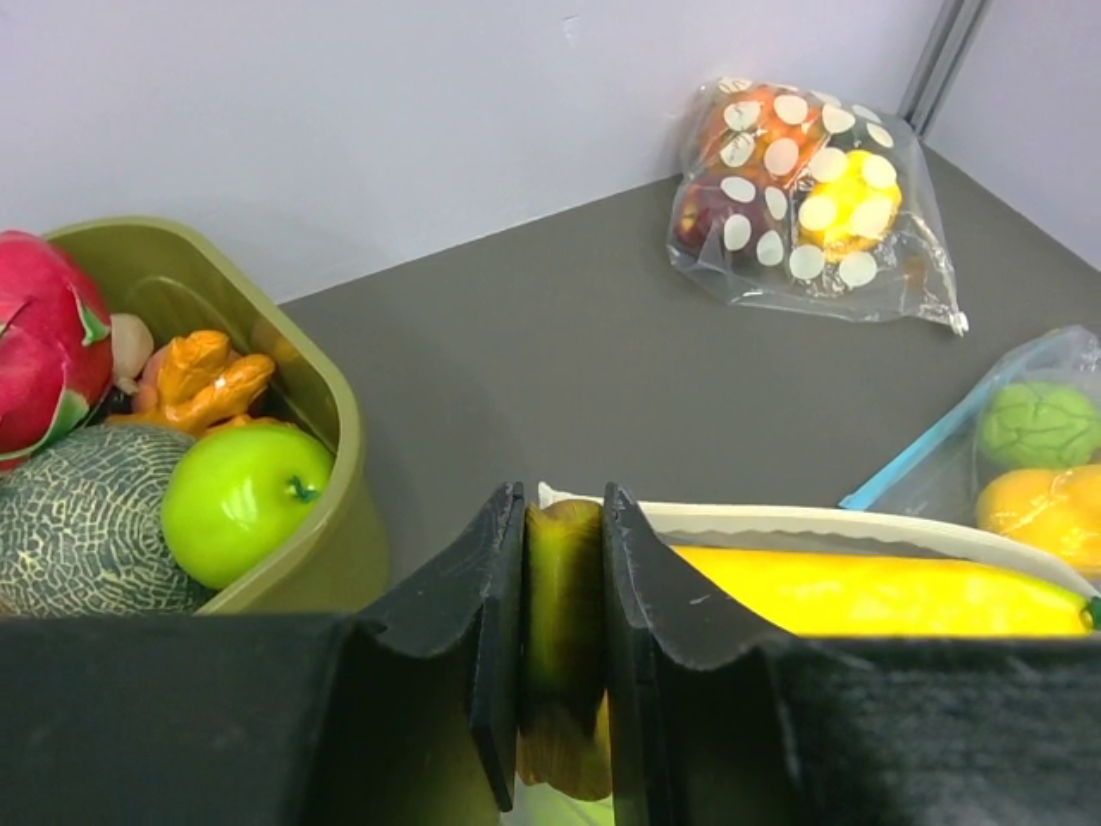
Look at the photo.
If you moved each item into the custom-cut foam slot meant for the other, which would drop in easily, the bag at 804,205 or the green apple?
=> the green apple
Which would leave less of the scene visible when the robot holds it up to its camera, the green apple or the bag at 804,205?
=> the bag
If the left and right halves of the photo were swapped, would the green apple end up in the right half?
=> yes
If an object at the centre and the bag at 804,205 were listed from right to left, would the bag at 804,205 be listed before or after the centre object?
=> before
